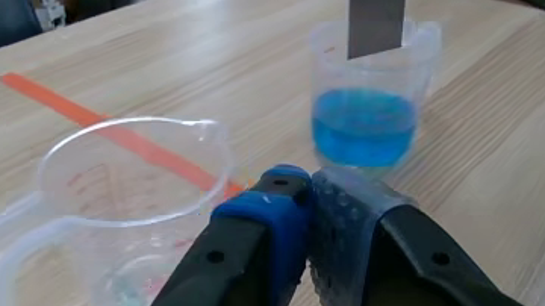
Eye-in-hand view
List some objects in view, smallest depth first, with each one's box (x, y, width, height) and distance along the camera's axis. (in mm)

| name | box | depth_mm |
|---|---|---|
| orange tape strip | [0, 73, 244, 125] | 321 |
| clear beaker | [310, 20, 132, 150] | 408 |
| blue liquid | [312, 88, 104, 80] | 417 |

